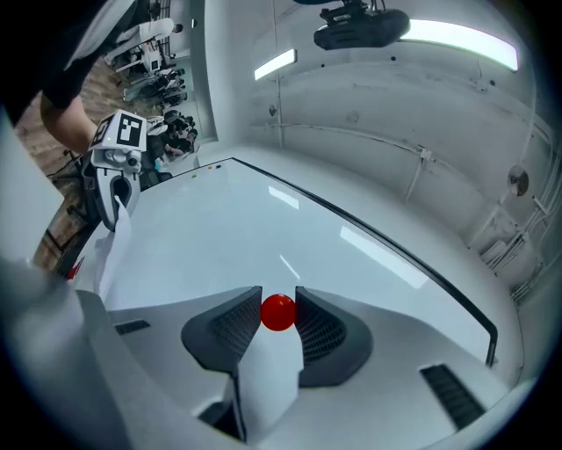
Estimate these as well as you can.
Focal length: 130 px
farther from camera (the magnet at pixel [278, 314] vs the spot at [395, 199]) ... the spot at [395, 199]
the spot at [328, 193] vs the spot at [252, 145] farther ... the spot at [252, 145]
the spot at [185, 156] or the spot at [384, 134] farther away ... the spot at [185, 156]
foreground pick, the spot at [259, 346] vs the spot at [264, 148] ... the spot at [259, 346]
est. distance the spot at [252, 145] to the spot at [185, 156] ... 187.1 centimeters
